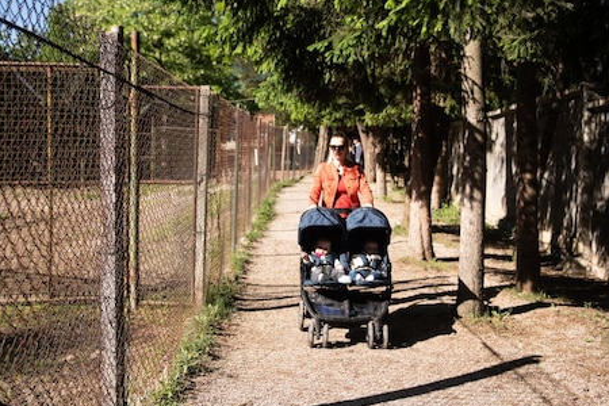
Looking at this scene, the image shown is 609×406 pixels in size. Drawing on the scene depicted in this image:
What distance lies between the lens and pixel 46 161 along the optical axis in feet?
12.8

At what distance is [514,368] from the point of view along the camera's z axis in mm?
6479

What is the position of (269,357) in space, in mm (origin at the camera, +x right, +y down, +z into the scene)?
(-302, 1354, 6670)

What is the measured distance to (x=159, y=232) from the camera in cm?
683

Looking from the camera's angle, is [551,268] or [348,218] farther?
[551,268]

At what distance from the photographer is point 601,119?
10980 millimetres

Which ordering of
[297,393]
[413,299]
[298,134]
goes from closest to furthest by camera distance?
[297,393] < [413,299] < [298,134]

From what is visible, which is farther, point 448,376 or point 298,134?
point 298,134

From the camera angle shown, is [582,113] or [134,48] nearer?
[134,48]

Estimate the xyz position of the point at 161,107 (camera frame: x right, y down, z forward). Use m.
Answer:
(-1.28, -0.86, 6.81)

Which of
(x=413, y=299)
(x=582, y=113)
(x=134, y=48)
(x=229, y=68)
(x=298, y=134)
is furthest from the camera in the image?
(x=298, y=134)

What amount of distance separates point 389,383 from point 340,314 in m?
1.14

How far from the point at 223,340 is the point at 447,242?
27.3 feet

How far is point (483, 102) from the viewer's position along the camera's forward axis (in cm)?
821

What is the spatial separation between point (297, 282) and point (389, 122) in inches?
303

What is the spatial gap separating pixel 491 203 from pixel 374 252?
11.0m

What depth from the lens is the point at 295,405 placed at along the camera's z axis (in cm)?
540

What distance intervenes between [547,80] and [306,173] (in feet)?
114

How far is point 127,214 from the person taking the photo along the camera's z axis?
4.80 meters

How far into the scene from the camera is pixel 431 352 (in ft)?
23.0

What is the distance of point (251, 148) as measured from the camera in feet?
51.5

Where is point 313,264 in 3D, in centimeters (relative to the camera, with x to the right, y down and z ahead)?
(8, 59, 737)

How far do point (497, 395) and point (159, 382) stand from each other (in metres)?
2.51
